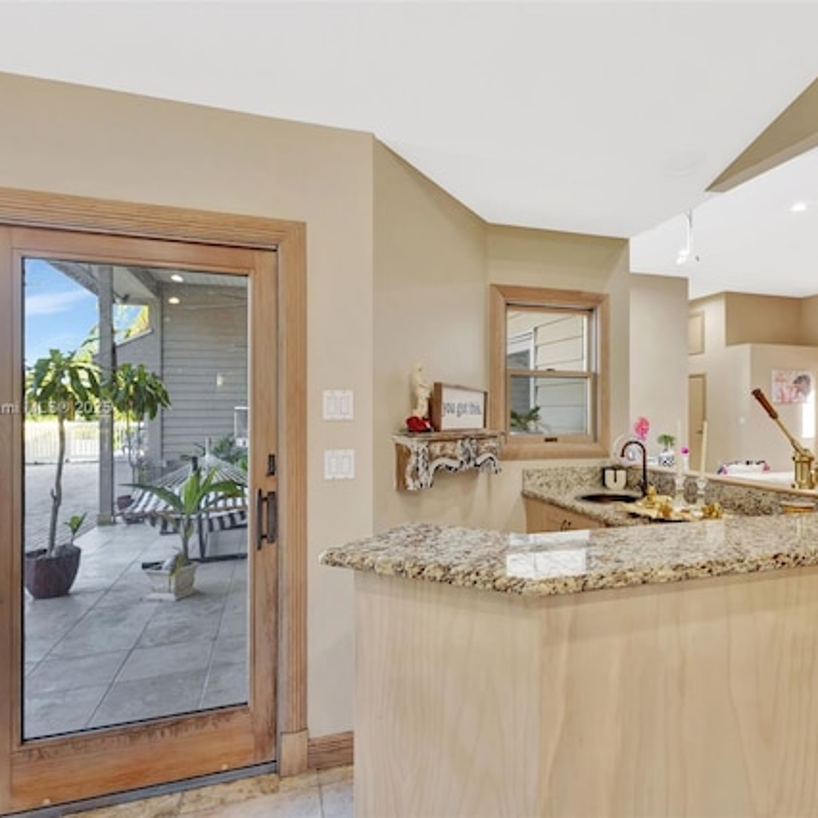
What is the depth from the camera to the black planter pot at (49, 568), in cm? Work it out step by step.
Edge pixels: (24, 569), (79, 569)
Physical size across the line of sight ~ 20.4 cm
Size in the image = 79 - 24 = 55 px
Focal length ~ 530 px
Distance = focal length * physical size / size in the image = 530 * 20.4 / 55 = 196.6 cm
